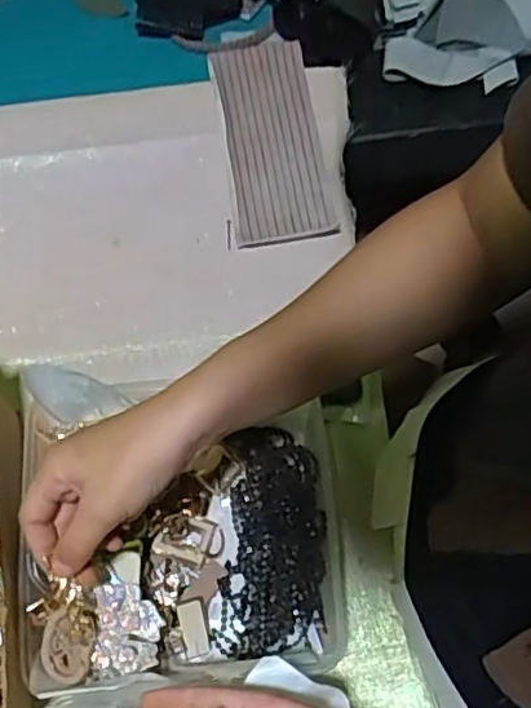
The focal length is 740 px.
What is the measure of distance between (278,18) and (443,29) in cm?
17.6

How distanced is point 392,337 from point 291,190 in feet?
0.826

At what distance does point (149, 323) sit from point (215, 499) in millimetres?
155

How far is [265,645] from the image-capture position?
0.465m

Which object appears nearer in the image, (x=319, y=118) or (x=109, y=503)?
(x=109, y=503)

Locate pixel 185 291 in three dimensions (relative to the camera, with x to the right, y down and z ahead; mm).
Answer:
(-65, -47, 603)

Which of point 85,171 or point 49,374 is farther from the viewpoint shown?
point 85,171

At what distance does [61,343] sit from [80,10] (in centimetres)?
50.4

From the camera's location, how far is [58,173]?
63.5 cm

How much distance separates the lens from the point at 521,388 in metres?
0.313

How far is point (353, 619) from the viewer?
493 millimetres

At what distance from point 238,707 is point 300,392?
0.166m

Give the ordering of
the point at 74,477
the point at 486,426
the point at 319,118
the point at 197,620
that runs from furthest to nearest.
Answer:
the point at 319,118 > the point at 197,620 > the point at 74,477 > the point at 486,426

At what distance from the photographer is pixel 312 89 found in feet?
2.177

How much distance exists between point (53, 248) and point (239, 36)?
40.0 cm

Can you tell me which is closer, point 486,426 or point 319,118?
point 486,426

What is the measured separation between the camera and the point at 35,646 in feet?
1.423

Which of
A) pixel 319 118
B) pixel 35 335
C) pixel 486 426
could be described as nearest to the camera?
pixel 486 426

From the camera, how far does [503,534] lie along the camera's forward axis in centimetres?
33.4

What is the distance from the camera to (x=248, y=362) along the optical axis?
38.4cm

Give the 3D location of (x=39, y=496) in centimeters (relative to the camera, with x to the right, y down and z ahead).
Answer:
(-12.2, 7.7, 38.6)

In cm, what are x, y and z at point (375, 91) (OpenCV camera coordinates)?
(11.4, -26.9, 82.7)

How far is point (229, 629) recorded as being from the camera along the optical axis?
1.573 ft
